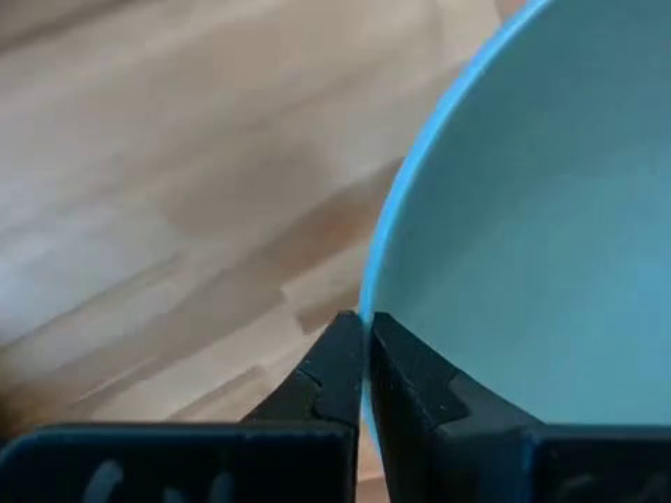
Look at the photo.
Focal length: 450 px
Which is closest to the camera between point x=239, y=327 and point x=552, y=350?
point x=552, y=350
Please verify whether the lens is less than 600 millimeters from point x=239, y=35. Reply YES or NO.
YES
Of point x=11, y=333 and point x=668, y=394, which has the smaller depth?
point x=668, y=394
